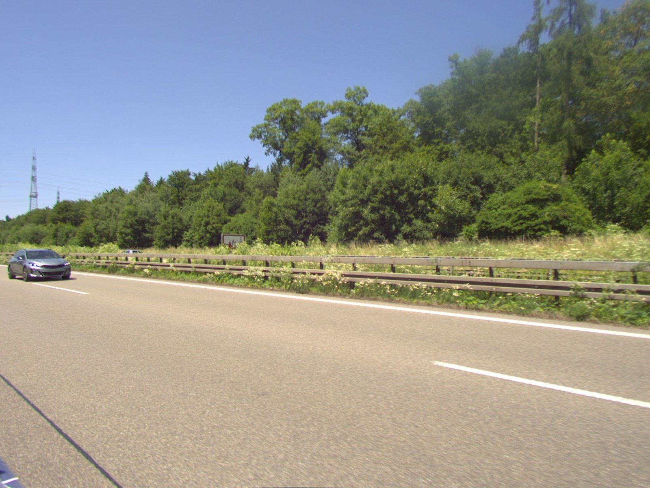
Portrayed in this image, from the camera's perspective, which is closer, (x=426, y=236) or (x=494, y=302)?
(x=494, y=302)

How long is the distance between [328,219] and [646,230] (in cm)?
3353

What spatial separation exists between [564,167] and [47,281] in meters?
40.1

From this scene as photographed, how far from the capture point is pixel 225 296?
1228 centimetres

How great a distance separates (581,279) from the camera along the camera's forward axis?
30.2 ft

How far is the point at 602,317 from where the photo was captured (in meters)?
8.06

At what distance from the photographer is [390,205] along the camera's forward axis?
4396 cm

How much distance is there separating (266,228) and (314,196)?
8016mm

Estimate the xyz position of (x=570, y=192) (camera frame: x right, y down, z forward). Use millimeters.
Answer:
(19846, -4075, 34231)

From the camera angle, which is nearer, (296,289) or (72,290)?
(296,289)

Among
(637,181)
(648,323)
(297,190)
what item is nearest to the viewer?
(648,323)

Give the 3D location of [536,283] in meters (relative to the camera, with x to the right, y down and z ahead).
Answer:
(4.47, 0.81, 8.94)

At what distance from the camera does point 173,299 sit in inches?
452

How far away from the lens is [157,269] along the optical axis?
1920cm

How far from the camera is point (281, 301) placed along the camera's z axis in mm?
11159

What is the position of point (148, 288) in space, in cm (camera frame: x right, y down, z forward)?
(-657, 162, 1472)

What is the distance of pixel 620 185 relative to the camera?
121ft

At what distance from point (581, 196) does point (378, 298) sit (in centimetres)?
3603

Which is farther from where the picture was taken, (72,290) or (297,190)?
(297,190)

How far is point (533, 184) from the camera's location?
1416 inches

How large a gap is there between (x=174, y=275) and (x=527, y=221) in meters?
28.9

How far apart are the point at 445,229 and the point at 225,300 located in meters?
33.4

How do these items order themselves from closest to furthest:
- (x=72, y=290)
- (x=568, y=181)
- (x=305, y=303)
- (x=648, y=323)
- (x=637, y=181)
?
(x=648, y=323), (x=305, y=303), (x=72, y=290), (x=637, y=181), (x=568, y=181)
